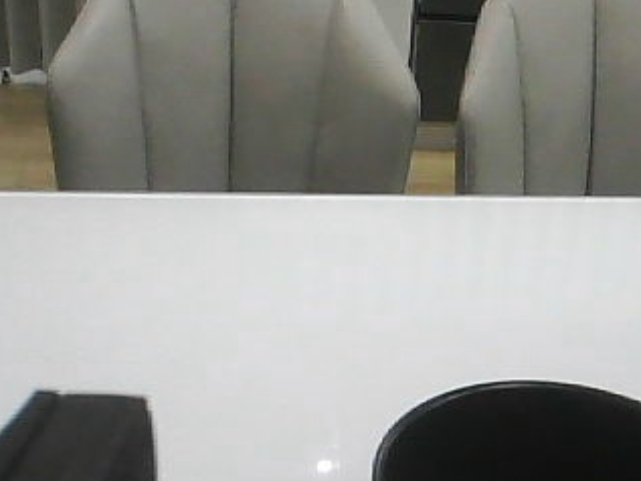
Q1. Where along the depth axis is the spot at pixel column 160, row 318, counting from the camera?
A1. 0.73 metres

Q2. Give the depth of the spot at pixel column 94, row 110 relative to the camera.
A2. 1.29 metres

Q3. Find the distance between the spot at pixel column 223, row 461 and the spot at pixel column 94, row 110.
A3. 0.81 metres

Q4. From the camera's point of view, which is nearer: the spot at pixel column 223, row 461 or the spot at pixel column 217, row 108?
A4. the spot at pixel column 223, row 461

